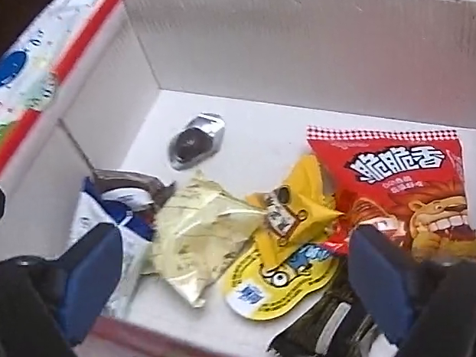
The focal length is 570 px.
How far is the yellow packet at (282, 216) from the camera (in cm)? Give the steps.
Real size: about 5.2 cm
Edge pixels: (252, 239), (323, 188)
Apparent size = sqrt((323 - 252)^2 + (239 - 188)^2) = 87 px
Distance from the camera = focal length * real size / apparent size = 570 * 5.2 / 87 = 34.1 cm
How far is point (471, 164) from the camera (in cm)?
35.2
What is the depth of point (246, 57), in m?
0.40
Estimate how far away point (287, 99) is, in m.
0.42
